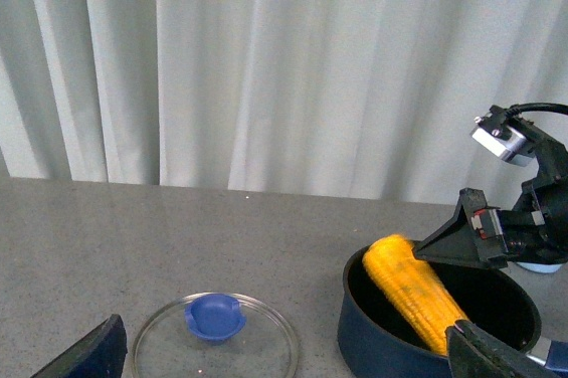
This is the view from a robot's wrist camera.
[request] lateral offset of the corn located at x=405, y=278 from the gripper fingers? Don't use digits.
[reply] right by fourteen centimetres
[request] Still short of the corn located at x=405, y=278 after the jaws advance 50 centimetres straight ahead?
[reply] no
